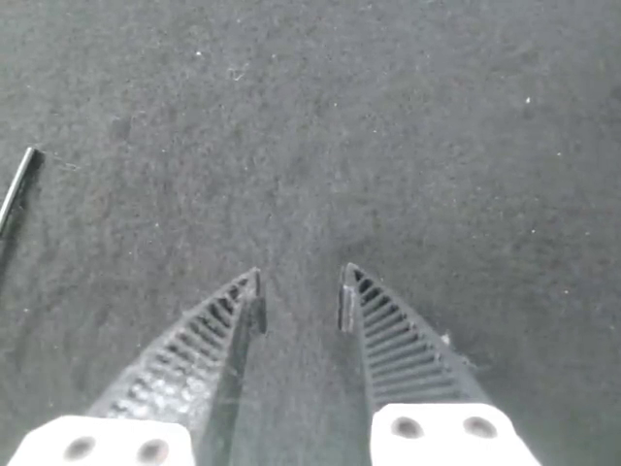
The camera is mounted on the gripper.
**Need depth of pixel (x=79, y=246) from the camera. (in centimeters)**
Roughly 16.9 cm.

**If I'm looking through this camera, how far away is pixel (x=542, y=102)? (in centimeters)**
Roughly 15.2 cm.

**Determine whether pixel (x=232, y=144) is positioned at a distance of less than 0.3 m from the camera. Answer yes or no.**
Yes.

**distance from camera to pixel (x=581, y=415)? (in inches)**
Roughly 5.2 in.

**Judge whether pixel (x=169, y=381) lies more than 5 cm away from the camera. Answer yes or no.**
Yes.

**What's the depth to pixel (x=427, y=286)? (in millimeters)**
Roughly 146 mm.

